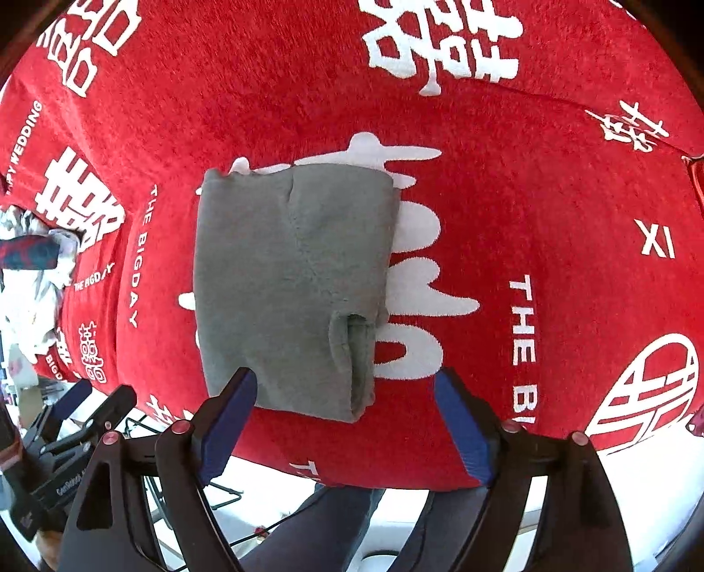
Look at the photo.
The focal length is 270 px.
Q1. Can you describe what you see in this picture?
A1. A folded grey cloth item lies on a red fabric covered with white Chinese characters and English lettering, with gripper fingers in the foreground and a person's legs at the bottom edge.

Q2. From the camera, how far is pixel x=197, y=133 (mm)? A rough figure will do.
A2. 314

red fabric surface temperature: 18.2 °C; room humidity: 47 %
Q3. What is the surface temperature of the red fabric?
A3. The red fabric's surface temperature is 18.2 °C.

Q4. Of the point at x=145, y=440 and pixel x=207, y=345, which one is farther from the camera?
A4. pixel x=207, y=345

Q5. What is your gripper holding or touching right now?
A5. Nothing, its fingers are open.

